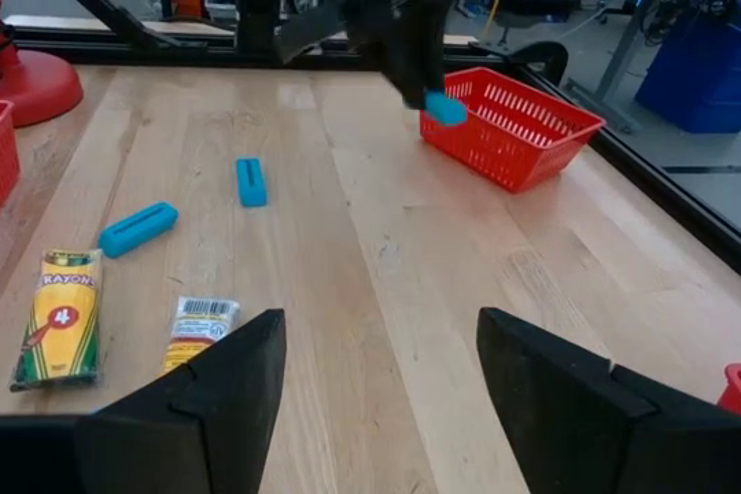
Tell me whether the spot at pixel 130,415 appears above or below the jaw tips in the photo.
The spot at pixel 130,415 appears below the jaw tips in the photo.

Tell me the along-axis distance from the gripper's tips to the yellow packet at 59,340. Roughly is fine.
The yellow packet at 59,340: 103 mm.

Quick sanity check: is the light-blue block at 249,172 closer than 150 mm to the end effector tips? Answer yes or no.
no

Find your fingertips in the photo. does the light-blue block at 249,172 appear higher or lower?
In the photo, the light-blue block at 249,172 appears higher than the fingertips.

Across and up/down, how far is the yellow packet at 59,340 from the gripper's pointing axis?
Move the gripper 156 mm left and 69 mm down.

